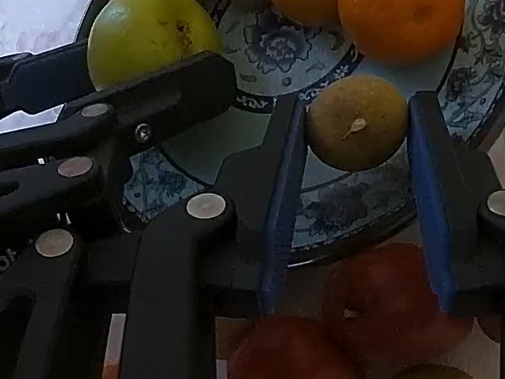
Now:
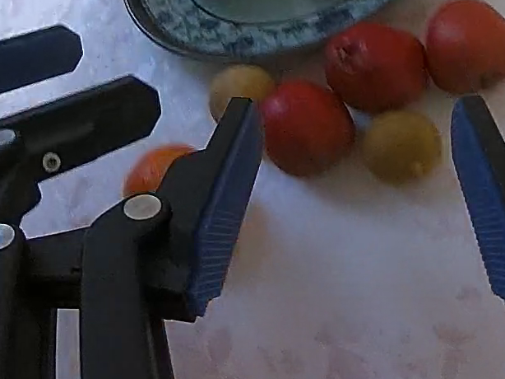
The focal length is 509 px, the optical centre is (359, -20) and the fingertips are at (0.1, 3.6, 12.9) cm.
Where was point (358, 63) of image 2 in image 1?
[371, 323]
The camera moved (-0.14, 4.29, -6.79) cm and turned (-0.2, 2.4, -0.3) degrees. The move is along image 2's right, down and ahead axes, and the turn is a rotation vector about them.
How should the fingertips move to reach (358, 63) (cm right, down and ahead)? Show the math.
In image 1: (371, 323)
Lens distortion: too large to triangulate
Depth ≈ 15.4 cm
Right of the camera = (x - centre x) · depth / focal length = (358 - 359) · 15.4 / 509 = 0.0 cm
Down from the camera = (y - centre y) · depth / focal length = (63 - (-20)) · 15.4 / 509 = 2.5 cm
Offset = (right, down, depth) - fingertips = (0.0, 2.5, 15.4) - (0.1, 3.6, 12.9) = (-0.1, -1.1, 2.5) cm
Between the fingers? no
